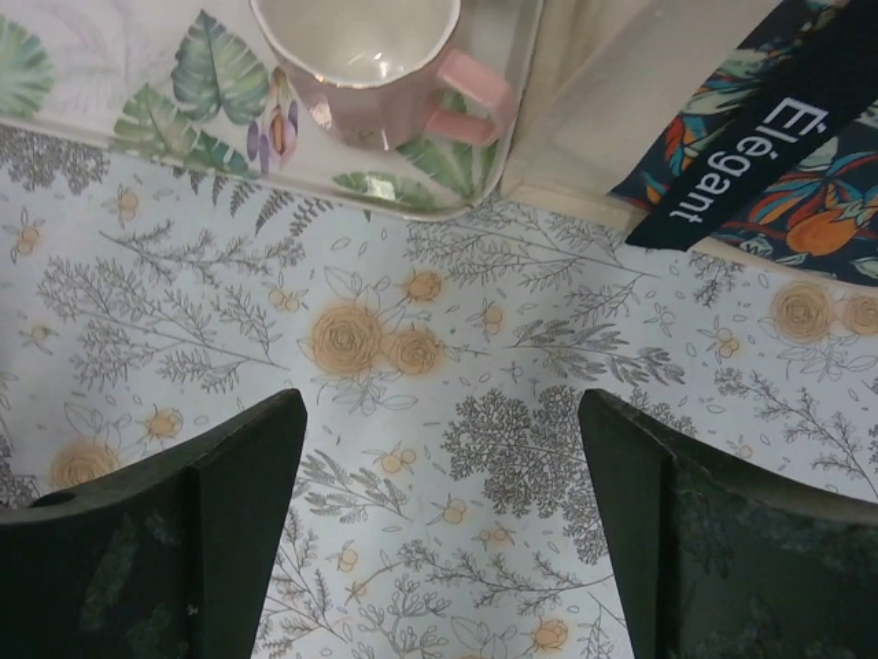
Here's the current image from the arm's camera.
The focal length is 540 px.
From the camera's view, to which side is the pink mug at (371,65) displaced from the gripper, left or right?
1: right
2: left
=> 2: left
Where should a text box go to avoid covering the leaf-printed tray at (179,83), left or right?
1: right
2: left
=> 1: right
